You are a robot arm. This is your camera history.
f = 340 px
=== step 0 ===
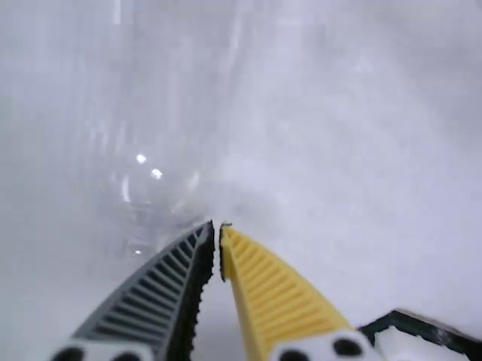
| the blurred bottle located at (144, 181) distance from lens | 140 mm. |
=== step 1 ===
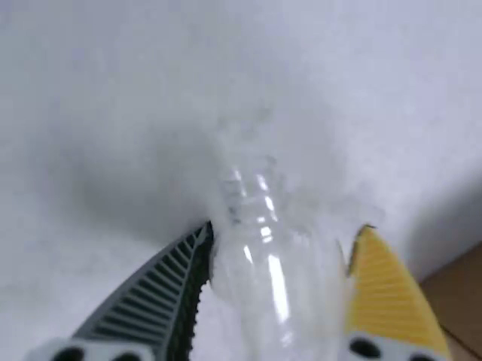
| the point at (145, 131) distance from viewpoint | 113 mm. |
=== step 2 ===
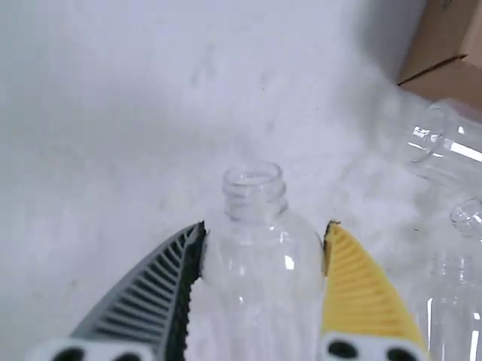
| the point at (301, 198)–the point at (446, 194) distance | 85 mm. |
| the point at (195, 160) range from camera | 191 mm. |
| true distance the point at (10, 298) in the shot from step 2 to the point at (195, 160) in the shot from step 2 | 127 mm. |
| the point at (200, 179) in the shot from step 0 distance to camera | 140 mm. |
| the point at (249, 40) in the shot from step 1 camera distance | 116 mm. |
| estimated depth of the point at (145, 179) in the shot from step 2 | 190 mm. |
